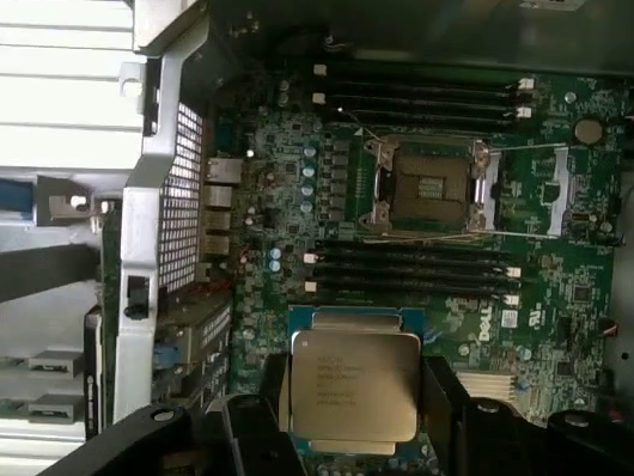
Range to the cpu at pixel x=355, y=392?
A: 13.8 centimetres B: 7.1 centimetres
A
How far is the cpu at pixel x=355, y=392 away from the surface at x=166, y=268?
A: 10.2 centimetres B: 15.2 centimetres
B
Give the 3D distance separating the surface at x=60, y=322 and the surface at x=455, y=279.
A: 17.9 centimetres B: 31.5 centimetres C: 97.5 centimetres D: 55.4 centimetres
B
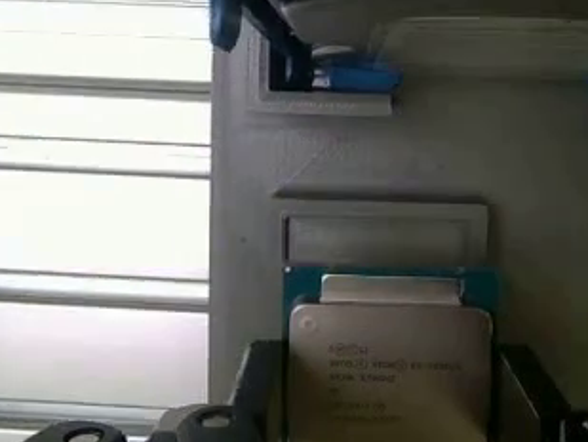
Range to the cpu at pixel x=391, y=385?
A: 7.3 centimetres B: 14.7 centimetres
B
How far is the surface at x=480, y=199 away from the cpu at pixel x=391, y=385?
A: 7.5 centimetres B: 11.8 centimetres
A
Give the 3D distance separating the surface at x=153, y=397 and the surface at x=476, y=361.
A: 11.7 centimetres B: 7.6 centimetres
A
